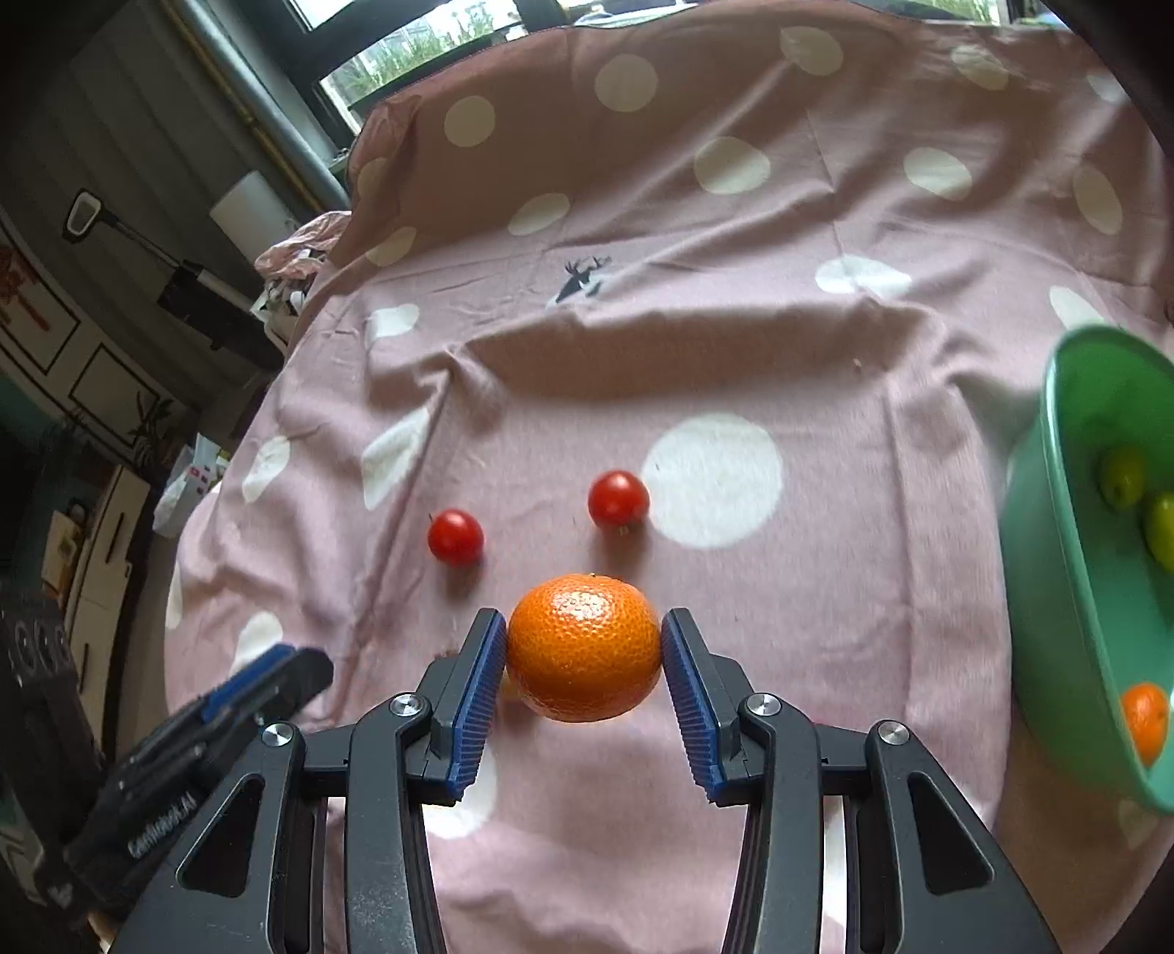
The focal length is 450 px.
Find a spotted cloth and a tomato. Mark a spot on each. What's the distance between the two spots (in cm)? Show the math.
Spotted cloth: pixel (772, 260), depth ≈ 25.8 cm
Tomato: pixel (454, 534), depth ≈ 21.5 cm
Gap in the image plane ≈ 26.4 cm
Depth gap = 25.8 - 21.5 = 4.3 cm
Distance = √(gap in the image plane² + depth gap²) = √(26.4² + 4.3²) = 26.7 cm
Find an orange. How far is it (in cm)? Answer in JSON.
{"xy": [585, 634], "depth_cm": 11.1}
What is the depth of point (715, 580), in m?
0.185
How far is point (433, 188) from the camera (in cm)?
43.0
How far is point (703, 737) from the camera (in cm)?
7.6
